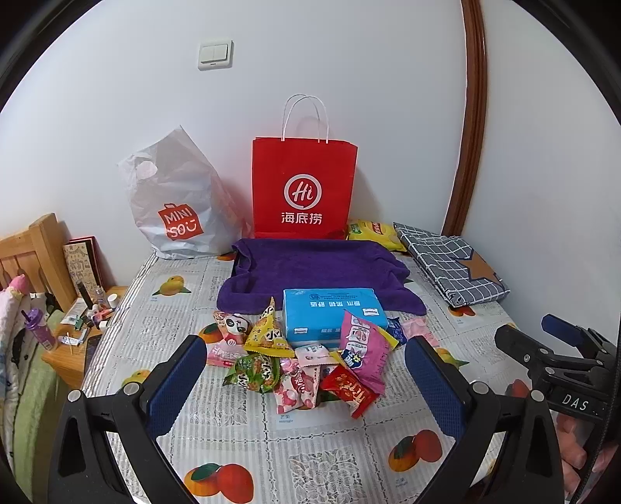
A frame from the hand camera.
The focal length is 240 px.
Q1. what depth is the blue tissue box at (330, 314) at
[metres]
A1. Approx. 0.346 m

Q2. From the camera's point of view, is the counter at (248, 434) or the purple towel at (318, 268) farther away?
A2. The purple towel

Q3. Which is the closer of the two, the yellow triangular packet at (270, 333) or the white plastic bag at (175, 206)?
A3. The yellow triangular packet

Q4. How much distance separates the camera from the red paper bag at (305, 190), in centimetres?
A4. Approx. 51.9 cm

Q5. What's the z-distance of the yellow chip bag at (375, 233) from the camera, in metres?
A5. Approx. 0.640 m

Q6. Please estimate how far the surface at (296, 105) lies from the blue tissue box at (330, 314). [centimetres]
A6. Approx. 51.9 cm

